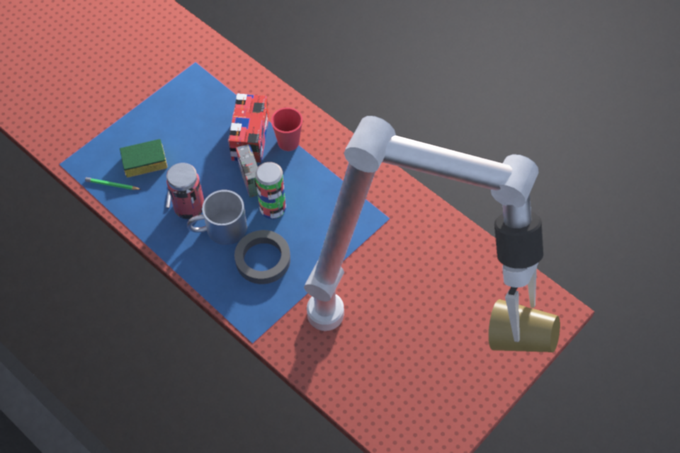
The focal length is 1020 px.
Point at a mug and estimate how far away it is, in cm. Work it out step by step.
Location: (222, 218)
Edges: (211, 239), (233, 192)
Size in pixels = √((233 - 211)² + (239 - 192)²) = 52 px
Actual size ≈ 10.3 cm
Depth = focal length · actual size / size in pixels = 1020 · 10.3 / 52 = 202.0 cm
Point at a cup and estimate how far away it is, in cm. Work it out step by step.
Location: (287, 127)
Edges: (286, 107), (286, 150)
Size in pixels = 150 - 107 = 43 px
Actual size ≈ 8.9 cm
Depth = focal length · actual size / size in pixels = 1020 · 8.9 / 43 = 211.1 cm
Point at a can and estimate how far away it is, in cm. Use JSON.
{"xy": [270, 190], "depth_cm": 198.7}
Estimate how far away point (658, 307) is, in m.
2.937
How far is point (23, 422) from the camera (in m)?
2.296
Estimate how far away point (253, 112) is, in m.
2.131
